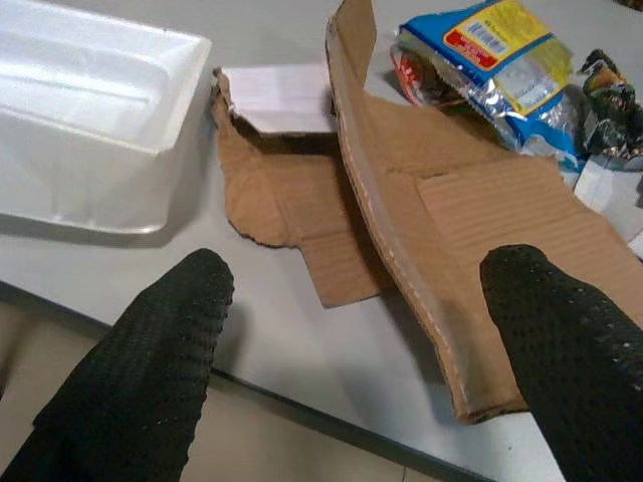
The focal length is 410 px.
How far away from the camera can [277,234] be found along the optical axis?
0.168 m

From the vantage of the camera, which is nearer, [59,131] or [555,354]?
[555,354]

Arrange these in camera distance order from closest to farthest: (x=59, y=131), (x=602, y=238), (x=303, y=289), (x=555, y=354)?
(x=555, y=354) < (x=59, y=131) < (x=303, y=289) < (x=602, y=238)

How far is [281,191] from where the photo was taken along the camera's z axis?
0.596 feet

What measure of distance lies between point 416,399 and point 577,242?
0.121 m

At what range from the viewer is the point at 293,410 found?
131 millimetres

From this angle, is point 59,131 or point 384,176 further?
point 384,176

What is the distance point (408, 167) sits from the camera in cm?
20.0

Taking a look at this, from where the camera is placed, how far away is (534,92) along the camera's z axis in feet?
0.793

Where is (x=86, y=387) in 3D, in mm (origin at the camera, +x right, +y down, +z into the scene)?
(-34, 21, 59)

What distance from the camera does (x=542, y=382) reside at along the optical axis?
0.243ft

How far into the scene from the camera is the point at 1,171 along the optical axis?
131 mm

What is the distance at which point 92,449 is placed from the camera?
54 millimetres

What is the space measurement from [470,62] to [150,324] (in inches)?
9.09

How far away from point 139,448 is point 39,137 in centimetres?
10.5

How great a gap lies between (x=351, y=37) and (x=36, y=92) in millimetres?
139

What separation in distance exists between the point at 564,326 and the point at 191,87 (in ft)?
0.516

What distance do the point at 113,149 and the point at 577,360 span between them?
0.130 m

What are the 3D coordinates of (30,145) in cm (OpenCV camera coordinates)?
(-9.0, -2.9, 12.4)

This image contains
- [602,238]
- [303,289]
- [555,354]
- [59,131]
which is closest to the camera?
[555,354]

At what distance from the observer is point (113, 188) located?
0.441ft

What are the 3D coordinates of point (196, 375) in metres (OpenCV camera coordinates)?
(-0.024, 0.025, 0.077)

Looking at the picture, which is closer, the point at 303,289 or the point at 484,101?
the point at 303,289
